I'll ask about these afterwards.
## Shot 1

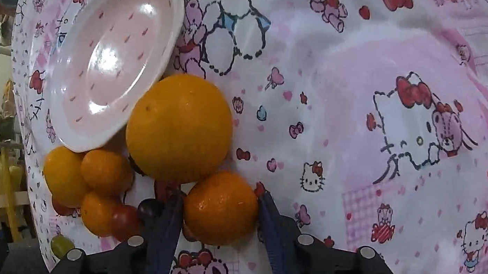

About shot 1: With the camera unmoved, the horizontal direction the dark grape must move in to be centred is right.
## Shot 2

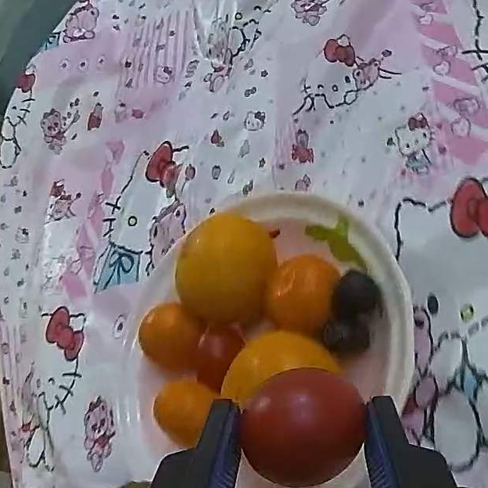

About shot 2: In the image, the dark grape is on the right.
